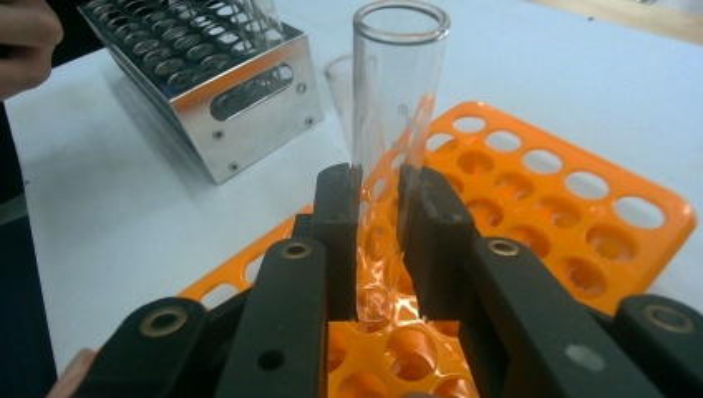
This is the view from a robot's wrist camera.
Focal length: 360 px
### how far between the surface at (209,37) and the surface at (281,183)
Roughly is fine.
around 118 millimetres

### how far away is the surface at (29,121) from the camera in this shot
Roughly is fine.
around 360 millimetres

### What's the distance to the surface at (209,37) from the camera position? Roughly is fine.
around 259 millimetres

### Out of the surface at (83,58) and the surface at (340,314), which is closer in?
the surface at (340,314)

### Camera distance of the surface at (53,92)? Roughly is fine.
around 393 millimetres

